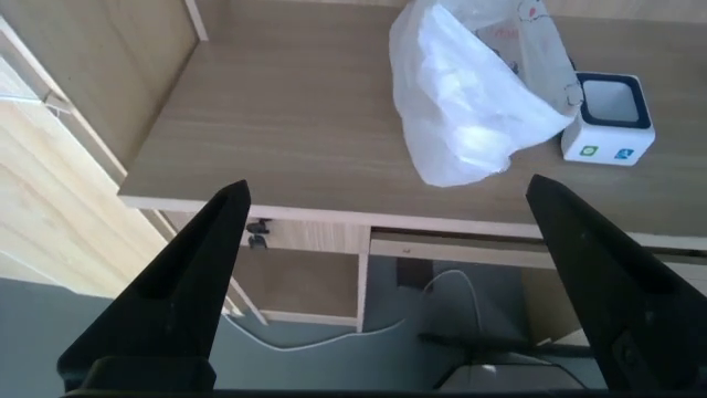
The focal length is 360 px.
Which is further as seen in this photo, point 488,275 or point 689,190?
point 488,275

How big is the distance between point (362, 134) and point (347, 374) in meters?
0.75

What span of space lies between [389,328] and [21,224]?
0.89m

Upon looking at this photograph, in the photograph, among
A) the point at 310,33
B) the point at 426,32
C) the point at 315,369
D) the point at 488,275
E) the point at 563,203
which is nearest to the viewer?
the point at 563,203

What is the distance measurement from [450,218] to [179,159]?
361 millimetres

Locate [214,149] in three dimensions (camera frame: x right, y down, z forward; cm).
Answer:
(-18.8, -8.0, 49.6)

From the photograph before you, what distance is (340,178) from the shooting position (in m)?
0.47

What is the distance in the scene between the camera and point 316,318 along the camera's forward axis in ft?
3.35

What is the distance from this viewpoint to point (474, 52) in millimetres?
326

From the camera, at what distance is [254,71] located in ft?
1.94

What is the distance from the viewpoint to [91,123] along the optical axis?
0.44 metres

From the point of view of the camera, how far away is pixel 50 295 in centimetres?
118.3

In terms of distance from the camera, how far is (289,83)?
1.894ft

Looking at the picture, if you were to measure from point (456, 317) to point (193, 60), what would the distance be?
37.45 inches

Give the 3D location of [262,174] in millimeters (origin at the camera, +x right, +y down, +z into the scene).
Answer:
(-117, -44, 474)

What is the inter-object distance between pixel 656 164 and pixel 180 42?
74.1cm

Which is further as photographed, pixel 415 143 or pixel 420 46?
pixel 415 143

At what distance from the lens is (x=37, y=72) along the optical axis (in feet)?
1.22

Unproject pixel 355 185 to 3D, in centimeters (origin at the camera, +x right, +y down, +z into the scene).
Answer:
(0.3, -2.9, 46.8)

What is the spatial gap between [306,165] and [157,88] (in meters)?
0.28

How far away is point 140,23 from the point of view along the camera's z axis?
1.634 feet

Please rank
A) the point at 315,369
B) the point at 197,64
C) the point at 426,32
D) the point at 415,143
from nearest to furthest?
the point at 426,32 < the point at 415,143 < the point at 197,64 < the point at 315,369

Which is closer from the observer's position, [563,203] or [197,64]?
[563,203]
